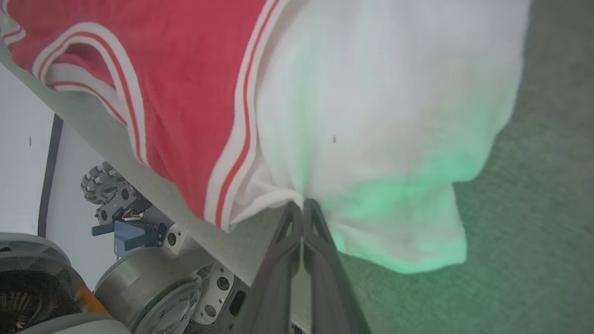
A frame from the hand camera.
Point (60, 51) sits 0.17 m from the camera.
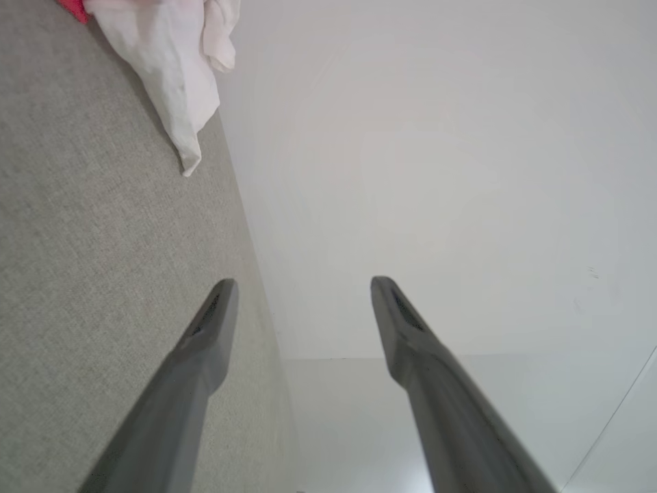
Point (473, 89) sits 0.51 m from the camera.
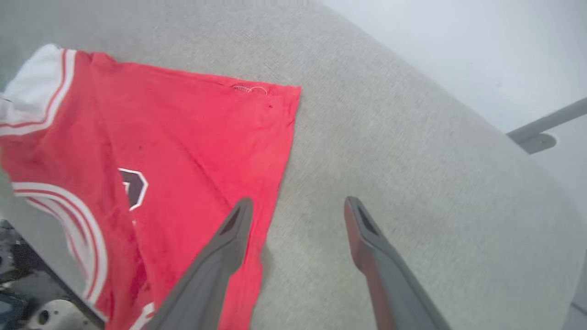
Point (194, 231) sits 0.23 m from the camera.
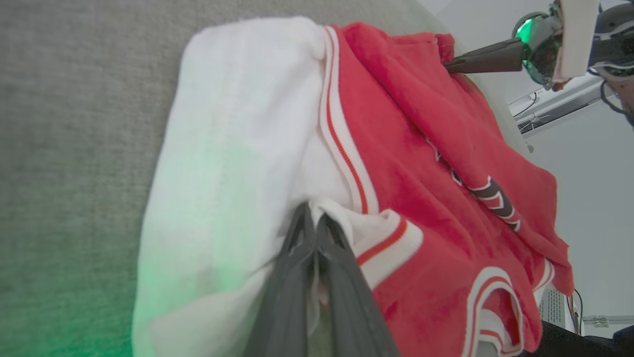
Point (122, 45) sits 0.09 m from the camera.
